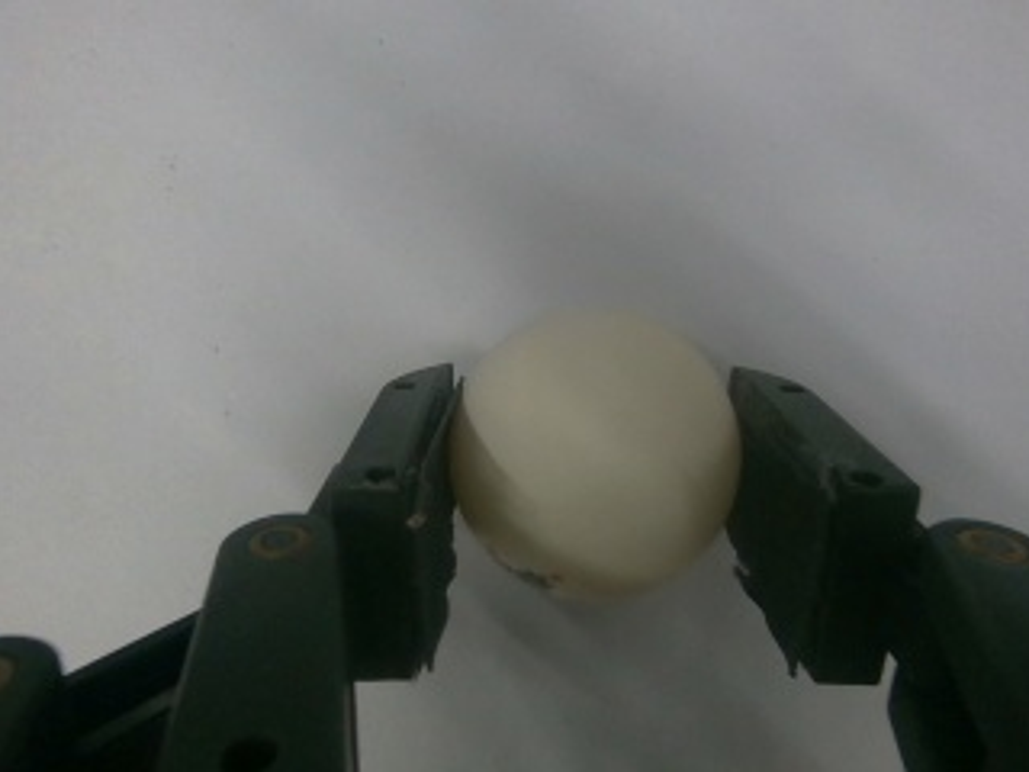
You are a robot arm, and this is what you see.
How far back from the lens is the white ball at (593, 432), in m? 0.083 m
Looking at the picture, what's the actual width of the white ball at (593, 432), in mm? 36 mm
